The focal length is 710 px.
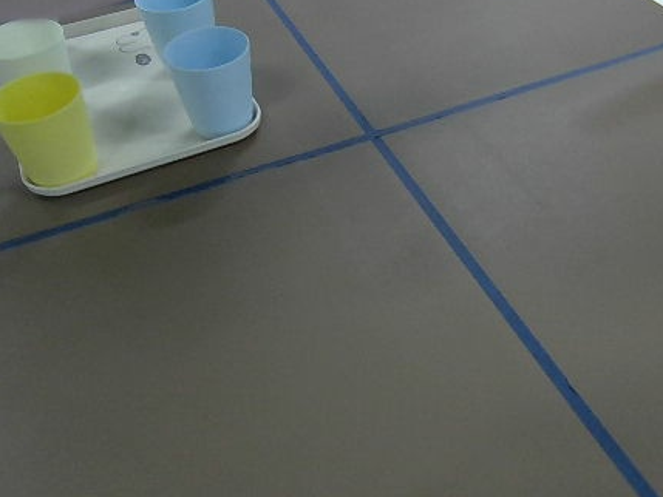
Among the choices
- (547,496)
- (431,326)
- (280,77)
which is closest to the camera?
(547,496)

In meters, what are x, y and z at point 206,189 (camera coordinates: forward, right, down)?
(0.629, -0.109, -0.052)

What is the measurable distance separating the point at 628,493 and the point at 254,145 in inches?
16.74

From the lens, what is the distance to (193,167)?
65.2 centimetres

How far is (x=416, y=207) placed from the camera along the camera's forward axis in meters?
0.59

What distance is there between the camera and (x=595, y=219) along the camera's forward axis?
0.56 m

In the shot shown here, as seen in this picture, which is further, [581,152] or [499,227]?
[581,152]

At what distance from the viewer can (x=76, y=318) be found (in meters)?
0.54

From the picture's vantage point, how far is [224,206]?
611mm

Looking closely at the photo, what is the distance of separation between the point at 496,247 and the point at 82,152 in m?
0.36

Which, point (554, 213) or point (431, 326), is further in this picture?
point (554, 213)

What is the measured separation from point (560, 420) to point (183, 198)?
0.36 m

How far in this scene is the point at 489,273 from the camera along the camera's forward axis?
532mm

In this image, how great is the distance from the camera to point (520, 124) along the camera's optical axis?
0.66m

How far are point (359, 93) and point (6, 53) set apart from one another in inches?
13.56

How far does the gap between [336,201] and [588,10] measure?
424mm

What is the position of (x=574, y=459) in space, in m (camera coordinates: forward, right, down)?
(0.424, 0.143, 0.125)

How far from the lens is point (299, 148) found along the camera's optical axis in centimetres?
65.8

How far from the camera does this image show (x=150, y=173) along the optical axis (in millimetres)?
650

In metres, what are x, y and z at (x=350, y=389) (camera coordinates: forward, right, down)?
(0.472, 0.012, 0.092)

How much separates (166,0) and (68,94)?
176mm

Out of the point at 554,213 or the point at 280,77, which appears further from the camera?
the point at 280,77

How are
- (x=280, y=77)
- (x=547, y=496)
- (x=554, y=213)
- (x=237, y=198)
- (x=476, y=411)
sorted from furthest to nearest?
(x=280, y=77) → (x=237, y=198) → (x=554, y=213) → (x=476, y=411) → (x=547, y=496)
